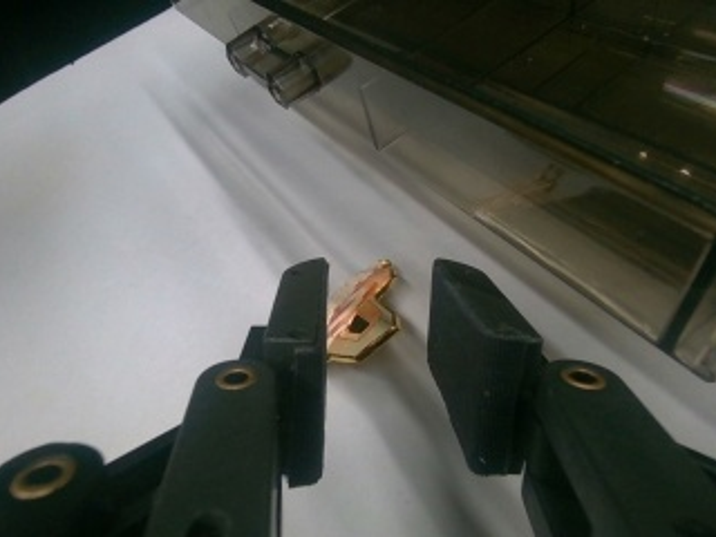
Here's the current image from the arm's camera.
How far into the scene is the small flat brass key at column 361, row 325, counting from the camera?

13.5 cm

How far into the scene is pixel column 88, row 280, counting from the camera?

18.1 cm

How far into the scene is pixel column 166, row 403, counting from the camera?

14.2 cm

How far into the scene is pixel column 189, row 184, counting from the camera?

20.1 cm

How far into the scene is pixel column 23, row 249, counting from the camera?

20.3 cm

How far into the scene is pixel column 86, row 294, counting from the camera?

17.7 cm

